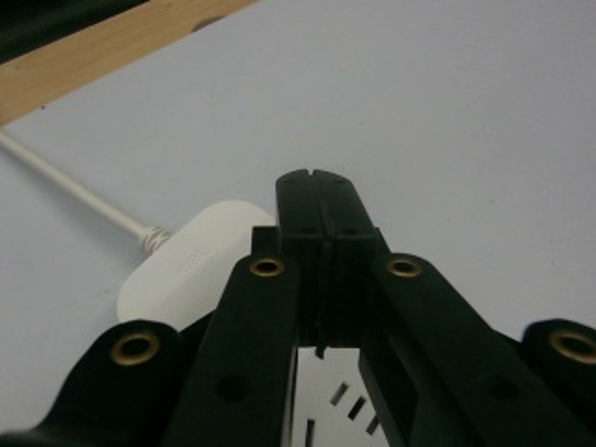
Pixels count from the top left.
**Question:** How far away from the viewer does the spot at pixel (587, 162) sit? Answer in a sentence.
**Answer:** The distance between the camera and the spot at pixel (587, 162) comes out to 0.224 m.

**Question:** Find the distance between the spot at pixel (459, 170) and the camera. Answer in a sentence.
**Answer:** The spot at pixel (459, 170) appears at a camera distance of 0.219 m.

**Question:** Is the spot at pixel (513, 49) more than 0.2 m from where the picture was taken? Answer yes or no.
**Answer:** yes

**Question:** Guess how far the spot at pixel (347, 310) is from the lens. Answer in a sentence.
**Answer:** As far as I can tell, the spot at pixel (347, 310) is 0.089 m from the camera.

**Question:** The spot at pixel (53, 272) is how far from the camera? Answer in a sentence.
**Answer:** The estimated depth of the spot at pixel (53, 272) from the camera is 0.178 m.

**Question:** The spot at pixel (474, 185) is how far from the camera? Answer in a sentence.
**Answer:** From the viewpoint of this photo, the spot at pixel (474, 185) is 0.214 m away.

